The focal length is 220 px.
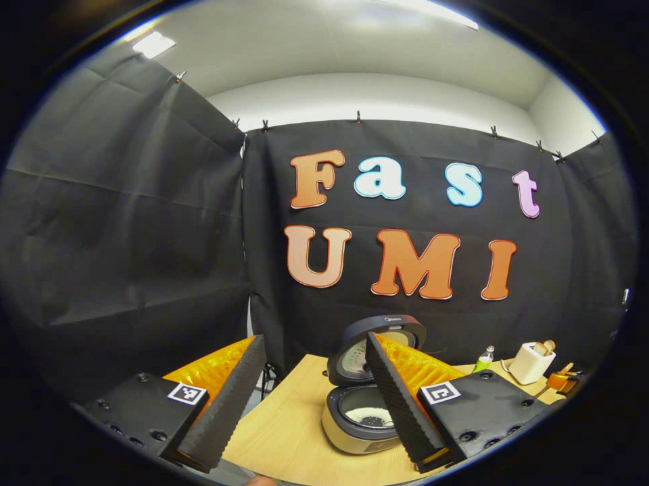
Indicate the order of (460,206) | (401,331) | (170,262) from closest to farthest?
1. (401,331)
2. (170,262)
3. (460,206)

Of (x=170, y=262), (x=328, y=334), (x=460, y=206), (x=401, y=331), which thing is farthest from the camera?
(x=328, y=334)

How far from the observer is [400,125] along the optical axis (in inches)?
33.21

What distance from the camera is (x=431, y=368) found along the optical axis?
8.9 centimetres

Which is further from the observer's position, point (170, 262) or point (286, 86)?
point (286, 86)

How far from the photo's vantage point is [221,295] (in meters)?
0.85

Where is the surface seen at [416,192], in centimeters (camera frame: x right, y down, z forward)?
(38.6, -23.9, 82.9)

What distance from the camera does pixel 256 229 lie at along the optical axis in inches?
40.51

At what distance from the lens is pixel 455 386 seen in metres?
0.06

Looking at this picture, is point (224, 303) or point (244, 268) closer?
point (224, 303)

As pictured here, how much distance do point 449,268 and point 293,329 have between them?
0.84 metres

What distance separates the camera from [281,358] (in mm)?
1082

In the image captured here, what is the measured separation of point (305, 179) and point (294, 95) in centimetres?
68.1

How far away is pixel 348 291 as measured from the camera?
2.975 feet

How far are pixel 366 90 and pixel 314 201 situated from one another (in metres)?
0.83

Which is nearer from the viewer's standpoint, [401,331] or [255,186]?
[401,331]

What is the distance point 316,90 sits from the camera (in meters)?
0.99

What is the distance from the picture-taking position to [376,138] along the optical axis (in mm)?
876

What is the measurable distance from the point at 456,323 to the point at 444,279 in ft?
0.80

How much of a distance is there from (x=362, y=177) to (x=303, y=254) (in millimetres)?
472

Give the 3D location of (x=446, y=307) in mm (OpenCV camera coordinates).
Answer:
(517, 304, 770)

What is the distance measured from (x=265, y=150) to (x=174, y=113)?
1.833 feet

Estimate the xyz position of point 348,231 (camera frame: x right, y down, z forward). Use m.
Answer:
(0.102, -0.057, 0.907)
